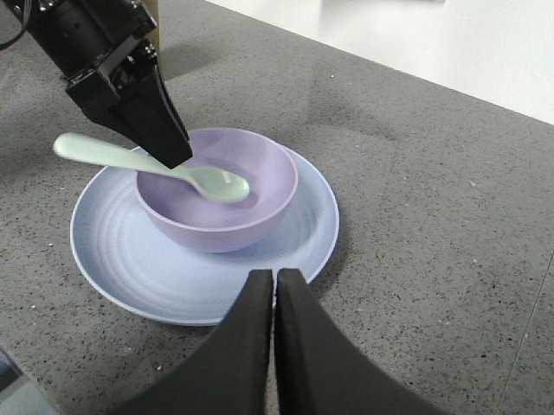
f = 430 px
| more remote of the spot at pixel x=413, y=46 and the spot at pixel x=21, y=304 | The spot at pixel x=413, y=46. |
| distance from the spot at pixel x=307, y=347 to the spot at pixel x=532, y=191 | 0.47 meters. |
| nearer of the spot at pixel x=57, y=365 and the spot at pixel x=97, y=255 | The spot at pixel x=57, y=365. |
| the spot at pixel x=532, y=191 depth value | 0.46 meters. |
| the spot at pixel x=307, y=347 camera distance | 0.08 meters. |
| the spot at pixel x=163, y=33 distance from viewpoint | 0.70 meters. |
